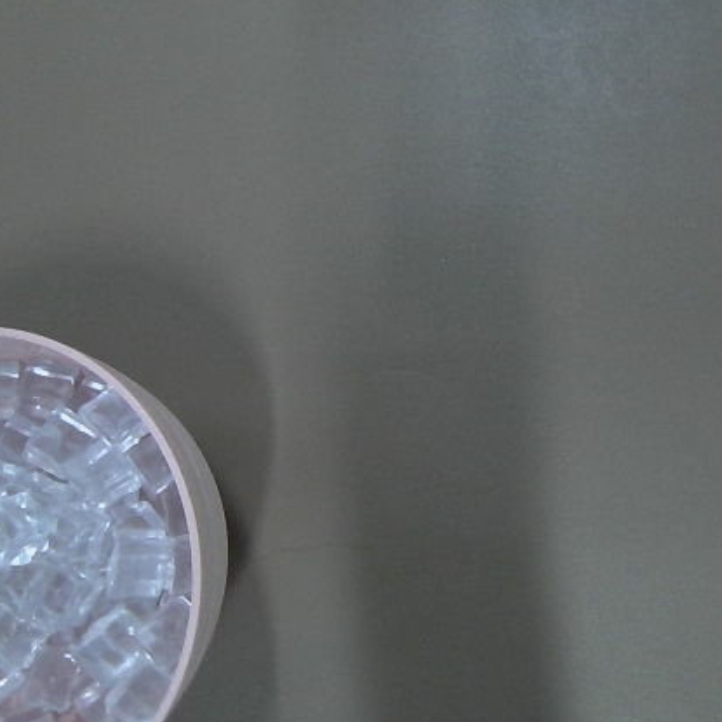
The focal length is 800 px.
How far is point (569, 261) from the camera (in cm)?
38.9
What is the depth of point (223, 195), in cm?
41.7
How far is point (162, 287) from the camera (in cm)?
41.9
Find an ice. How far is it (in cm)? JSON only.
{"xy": [106, 411], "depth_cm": 33.6}
